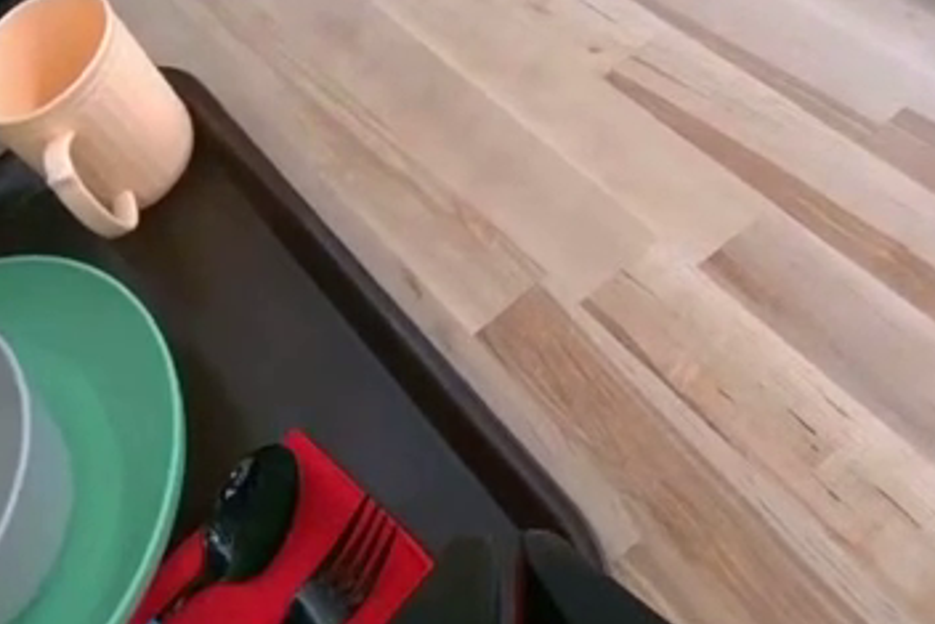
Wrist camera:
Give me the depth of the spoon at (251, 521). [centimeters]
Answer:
35.2 centimeters
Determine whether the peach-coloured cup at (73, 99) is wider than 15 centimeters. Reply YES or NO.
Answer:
NO
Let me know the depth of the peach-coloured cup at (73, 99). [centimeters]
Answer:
39.7 centimeters
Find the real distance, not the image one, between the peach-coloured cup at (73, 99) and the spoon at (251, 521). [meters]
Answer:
0.216 meters
